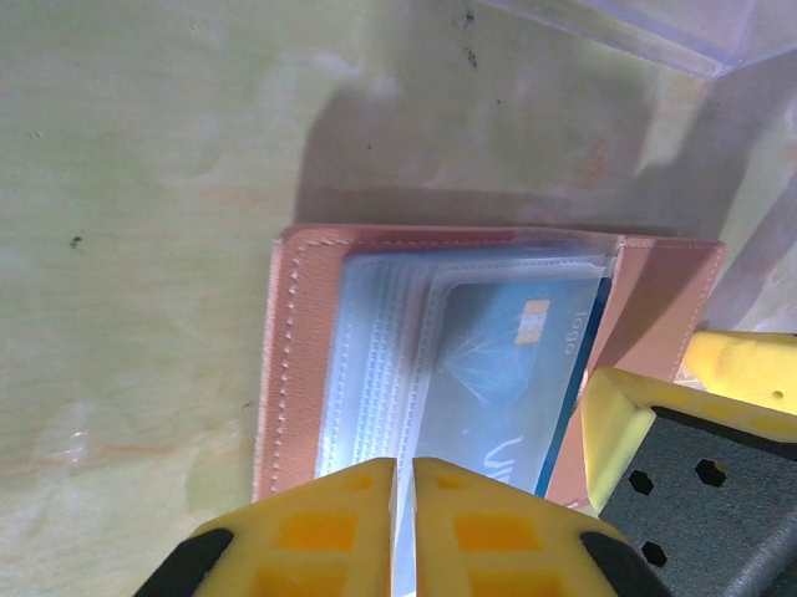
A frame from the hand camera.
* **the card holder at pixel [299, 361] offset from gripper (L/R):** Left: 0.8 inches.
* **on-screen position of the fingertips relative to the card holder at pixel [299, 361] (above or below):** Below.
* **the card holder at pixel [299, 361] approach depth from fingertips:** 0.4 inches.
